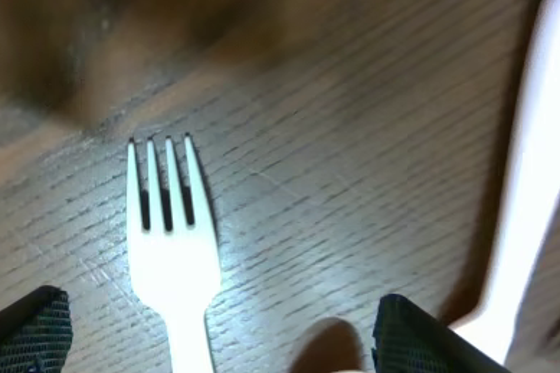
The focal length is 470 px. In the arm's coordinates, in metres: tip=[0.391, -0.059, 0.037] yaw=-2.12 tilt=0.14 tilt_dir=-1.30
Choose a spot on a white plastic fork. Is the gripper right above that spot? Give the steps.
White plastic fork: at (173, 252)
Spot straight below the gripper: (204, 222)
Gap right in the picture ≈ -0.010 m
Gap up in the picture ≈ -0.011 m
Picture right, in the arm's axes = (cos(yaw), sin(yaw)) = (cos(-2.12), sin(-2.12)) = (-0.522, -0.853)
Picture up, in the arm's axes = (-sin(yaw), cos(yaw)) = (0.853, -0.522)
Move = gap right · picture right + gap up · picture up = -0.010 · (-0.522, -0.853) + (-0.011) · (0.853, -0.522) = (-0.004, 0.014) m
Goal = tip + move = (0.391, -0.059) + (-0.004, 0.014) = (0.387, -0.045) m
Length of the move = √((-0.004)² + 0.014²) = 0.015 m
Lined up (within 0.02 m)? 0.015 < 0.02, so yes
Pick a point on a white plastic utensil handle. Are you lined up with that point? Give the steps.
White plastic utensil handle: at (547, 159)
Spot straight below the gripper: (204, 222)
Gap right in the picture ≈ 0.101 m
Gap up in the picture ≈ 0.019 m
Picture right, in the arm's axes = (cos(yaw), sin(yaw)) = (cos(-2.12), sin(-2.12)) = (-0.522, -0.853)
Picture up, in the arm's axes = (-sin(yaw), cos(yaw)) = (0.853, -0.522)
Move = gap right · picture right + gap up · picture up = 0.101 · (-0.522, -0.853) + 0.019 · (0.853, -0.522) = (-0.037, -0.096) m
Goal = tip + move = (0.391, -0.059) + (-0.037, -0.096) = (0.354, -0.155) m
Length of the move = √((-0.037)² + (-0.096)²) = 0.103 m
Lined up (within 0.02 m)? 0.103 ≥ 0.02, so no
